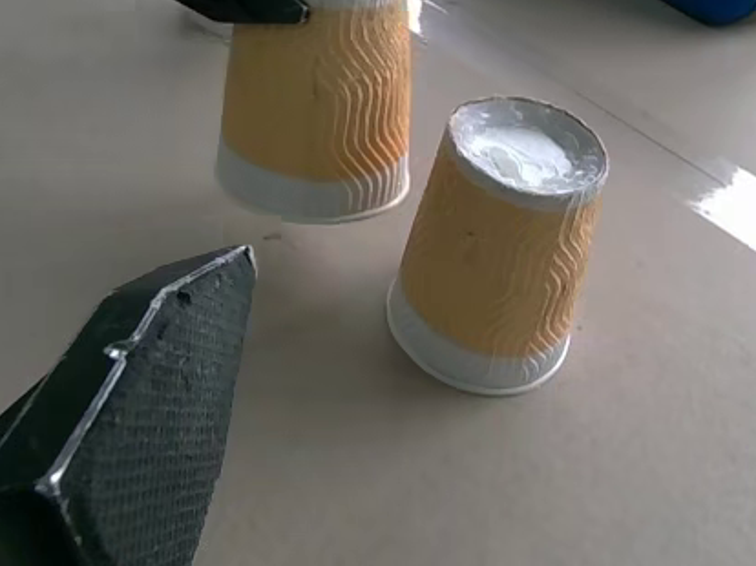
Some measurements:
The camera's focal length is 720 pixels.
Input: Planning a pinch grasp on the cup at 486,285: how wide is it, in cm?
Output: 5.9
